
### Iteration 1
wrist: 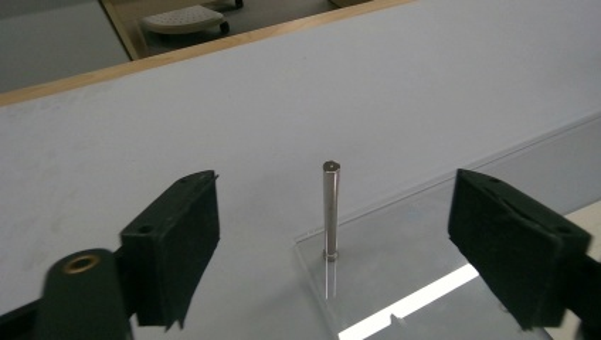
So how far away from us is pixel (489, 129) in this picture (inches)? The camera is 8 inches from pixel (489, 129).
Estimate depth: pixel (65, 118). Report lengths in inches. Somewhere near 10 inches.
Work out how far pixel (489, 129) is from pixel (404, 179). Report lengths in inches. Around 3 inches, point to point.
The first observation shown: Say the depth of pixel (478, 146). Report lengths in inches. Depth: 8 inches.

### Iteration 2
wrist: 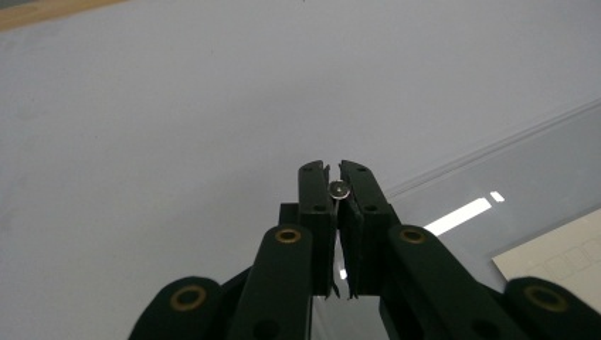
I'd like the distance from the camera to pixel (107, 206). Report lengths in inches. About 6 inches from the camera.

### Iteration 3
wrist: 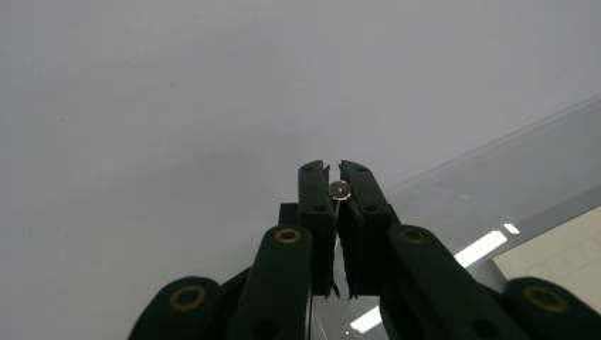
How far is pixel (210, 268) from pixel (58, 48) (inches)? ~6 inches
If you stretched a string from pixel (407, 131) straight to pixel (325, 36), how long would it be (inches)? roughly 3 inches
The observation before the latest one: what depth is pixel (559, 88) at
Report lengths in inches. Depth: 7 inches.

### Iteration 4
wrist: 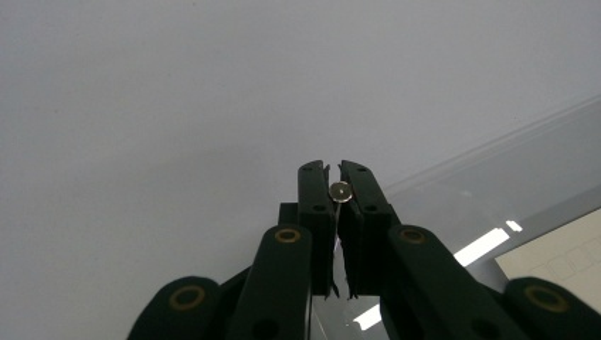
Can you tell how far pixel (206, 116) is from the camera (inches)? Close to 6 inches.

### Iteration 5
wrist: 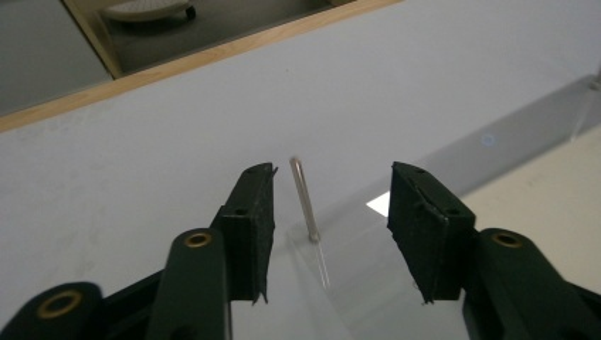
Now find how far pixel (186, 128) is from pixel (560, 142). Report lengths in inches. About 13 inches, straight-line.
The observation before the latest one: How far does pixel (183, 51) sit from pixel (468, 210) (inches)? Somewhere around 7 inches.

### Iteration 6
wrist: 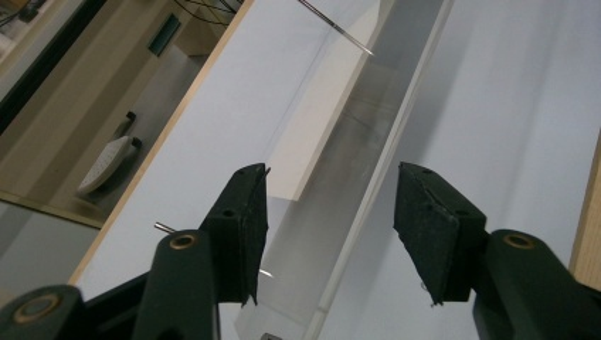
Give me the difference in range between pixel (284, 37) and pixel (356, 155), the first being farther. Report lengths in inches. Depth difference is 6 inches.
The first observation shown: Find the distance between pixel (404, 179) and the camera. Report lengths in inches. 7 inches, roughly.
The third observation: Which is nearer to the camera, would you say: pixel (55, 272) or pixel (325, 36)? Should be pixel (55, 272).
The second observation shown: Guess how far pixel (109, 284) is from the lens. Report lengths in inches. Around 5 inches.
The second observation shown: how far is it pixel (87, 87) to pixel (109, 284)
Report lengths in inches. They're about 5 inches apart.
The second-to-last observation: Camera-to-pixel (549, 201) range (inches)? Its depth is about 9 inches.
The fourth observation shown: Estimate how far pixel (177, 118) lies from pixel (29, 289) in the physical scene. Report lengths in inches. Looks like 4 inches.
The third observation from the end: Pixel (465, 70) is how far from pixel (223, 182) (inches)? The distance is about 6 inches.
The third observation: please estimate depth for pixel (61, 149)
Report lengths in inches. The depth is 6 inches.
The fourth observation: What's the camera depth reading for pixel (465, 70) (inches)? 7 inches or so.
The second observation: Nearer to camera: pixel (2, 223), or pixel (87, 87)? It looks like pixel (2, 223) is nearer.
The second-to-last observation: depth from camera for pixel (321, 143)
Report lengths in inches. 10 inches from the camera.
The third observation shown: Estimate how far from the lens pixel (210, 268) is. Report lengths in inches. Depth: 5 inches.
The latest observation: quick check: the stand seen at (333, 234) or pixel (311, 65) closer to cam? Closer: the stand seen at (333, 234)
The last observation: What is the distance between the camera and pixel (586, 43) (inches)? About 9 inches.
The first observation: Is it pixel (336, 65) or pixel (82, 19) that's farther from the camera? Pixel (82, 19) is farther.
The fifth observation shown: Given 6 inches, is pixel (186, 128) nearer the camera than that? No
